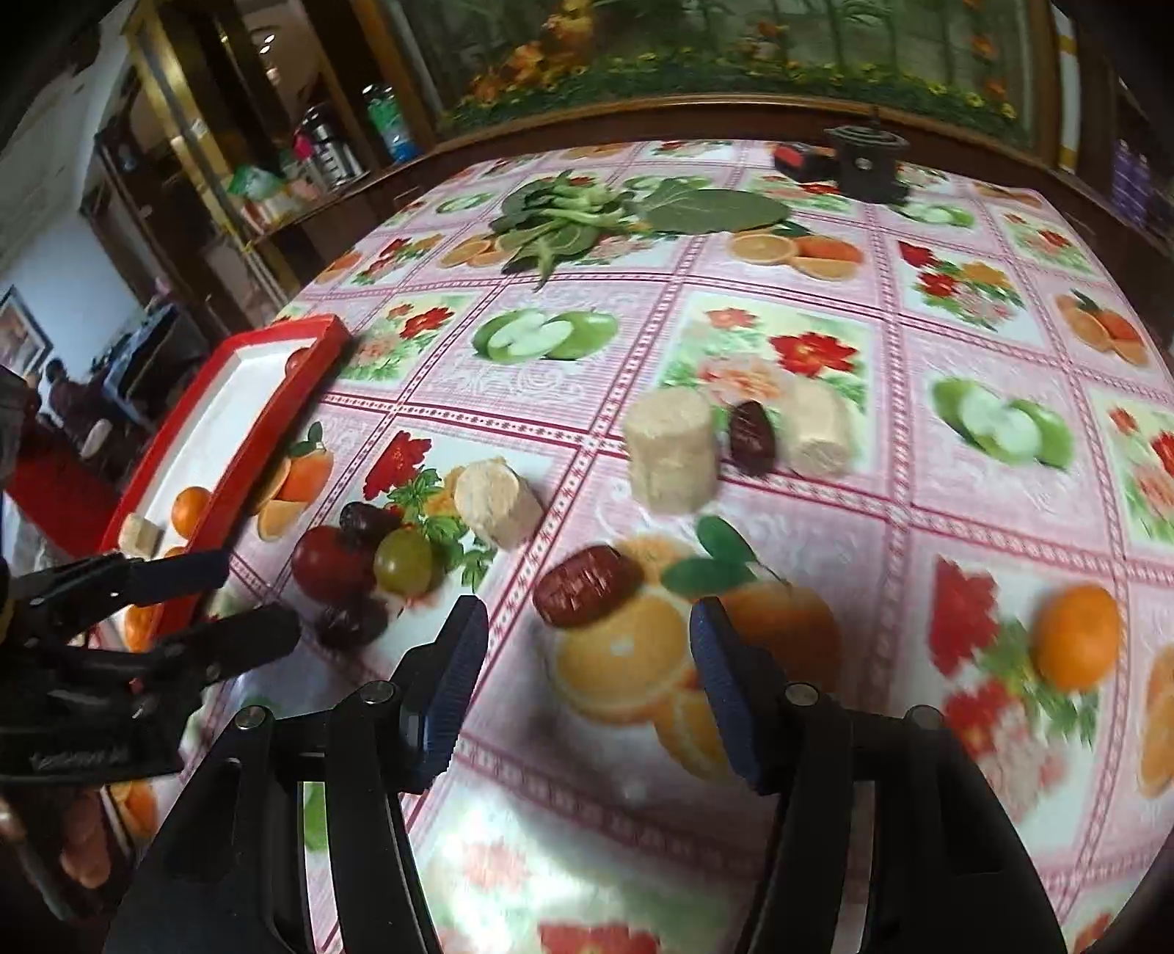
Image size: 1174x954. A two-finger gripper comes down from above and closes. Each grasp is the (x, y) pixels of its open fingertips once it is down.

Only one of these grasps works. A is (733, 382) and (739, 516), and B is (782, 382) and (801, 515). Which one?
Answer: B

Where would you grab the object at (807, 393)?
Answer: [[780, 393], [790, 498]]

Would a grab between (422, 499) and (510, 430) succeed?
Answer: No

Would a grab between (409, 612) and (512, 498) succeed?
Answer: No

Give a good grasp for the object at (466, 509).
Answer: [[453, 552], [553, 476]]

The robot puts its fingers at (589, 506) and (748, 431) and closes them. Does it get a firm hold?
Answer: Yes

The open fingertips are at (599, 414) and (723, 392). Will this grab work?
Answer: No

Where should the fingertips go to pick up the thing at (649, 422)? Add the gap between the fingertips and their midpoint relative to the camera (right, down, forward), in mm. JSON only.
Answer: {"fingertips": [[602, 479], [745, 459]], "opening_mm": 51, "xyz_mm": [31, -7, 153]}

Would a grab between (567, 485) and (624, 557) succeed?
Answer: No

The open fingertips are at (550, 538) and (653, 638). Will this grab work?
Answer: Yes

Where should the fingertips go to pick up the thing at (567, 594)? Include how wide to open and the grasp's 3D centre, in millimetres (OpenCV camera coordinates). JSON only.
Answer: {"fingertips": [[556, 548], [619, 647]], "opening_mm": 41, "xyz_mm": [0, 34, 140]}

